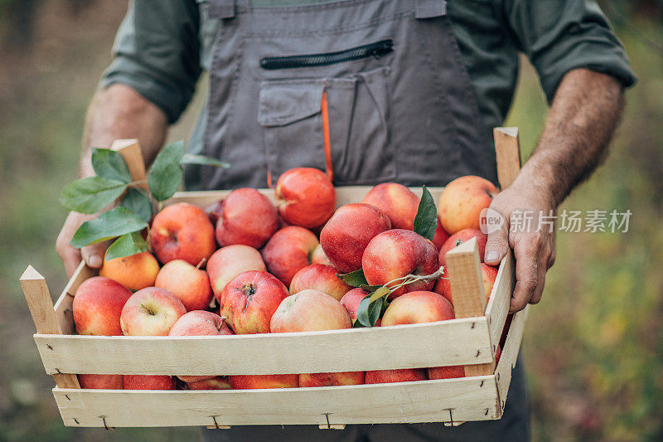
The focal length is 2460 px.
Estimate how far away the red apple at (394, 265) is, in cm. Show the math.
Opposite edges: (362, 264), (439, 264)
True size ≈ 8.5 cm
Apparent size = 439 - 362 = 77 px
Distance from the camera = focal length * true size / apparent size = 2460 * 8.5 / 77 = 271.6 cm
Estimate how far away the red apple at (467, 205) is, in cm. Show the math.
Opposite edges: (440, 194), (496, 194)
True size ≈ 6.4 cm
Apparent size = 496 - 440 = 56 px
Distance from the camera = focal length * true size / apparent size = 2460 * 6.4 / 56 = 281.1 cm
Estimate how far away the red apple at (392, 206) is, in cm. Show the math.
Opposite edges: (368, 191), (412, 229)
True size ≈ 6.7 cm
Apparent size = sqrt((412 - 368)^2 + (229 - 191)^2) = 58 px
Distance from the camera = focal length * true size / apparent size = 2460 * 6.7 / 58 = 284.2 cm
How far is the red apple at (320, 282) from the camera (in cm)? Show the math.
Opposite edges: (290, 281), (351, 288)
True size ≈ 6.9 cm
Apparent size = sqrt((351 - 290)^2 + (288 - 281)^2) = 61 px
Distance from the camera = focal length * true size / apparent size = 2460 * 6.9 / 61 = 278.3 cm
